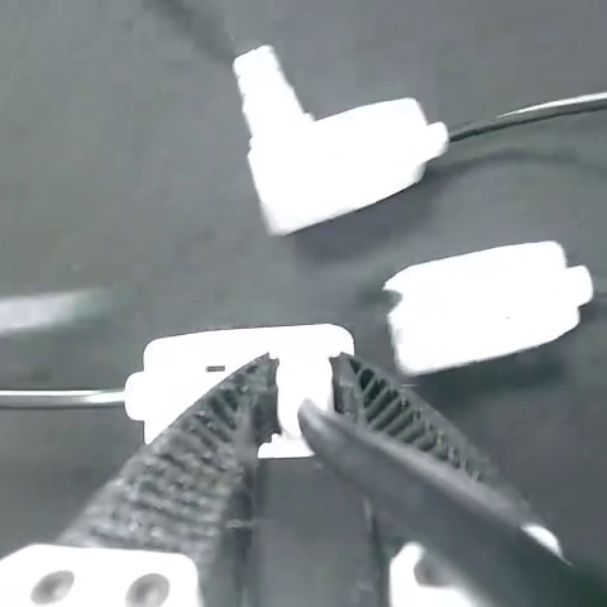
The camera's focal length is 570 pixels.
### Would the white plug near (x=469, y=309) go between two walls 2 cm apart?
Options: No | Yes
No

